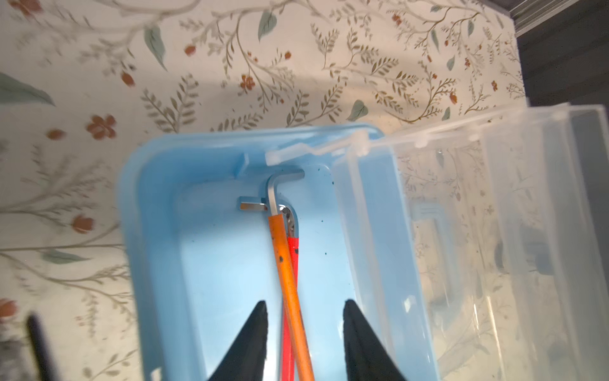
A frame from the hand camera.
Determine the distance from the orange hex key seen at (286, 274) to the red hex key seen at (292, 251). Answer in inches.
0.8 in
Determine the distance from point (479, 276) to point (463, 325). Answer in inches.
2.5 in
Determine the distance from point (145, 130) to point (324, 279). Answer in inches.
7.1 in
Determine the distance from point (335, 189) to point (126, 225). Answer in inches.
6.2 in
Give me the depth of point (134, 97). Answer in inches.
6.0 in
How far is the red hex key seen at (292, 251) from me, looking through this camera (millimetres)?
176 mm
